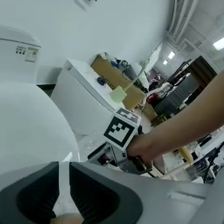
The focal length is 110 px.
Q: Is the lid at x=11, y=127 nearer than 0.1m to the camera or not? Return a boolean.
A: False
Q: Tell me if the spot at x=106, y=148 is nearer to the camera than 0.6m. Return a boolean.
A: True
Q: Is the spot at x=62, y=71 or is the spot at x=111, y=24 the farther one from the camera?
A: Farther: the spot at x=111, y=24
